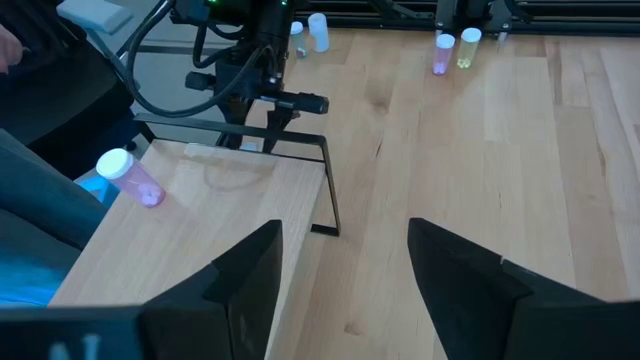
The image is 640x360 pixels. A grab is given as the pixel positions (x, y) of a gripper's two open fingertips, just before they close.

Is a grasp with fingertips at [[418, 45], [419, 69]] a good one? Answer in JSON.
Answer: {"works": false, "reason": "misses"}

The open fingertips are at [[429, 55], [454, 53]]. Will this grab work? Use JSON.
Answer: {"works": true}

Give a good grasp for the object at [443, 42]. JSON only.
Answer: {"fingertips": [[433, 51], [450, 62]]}

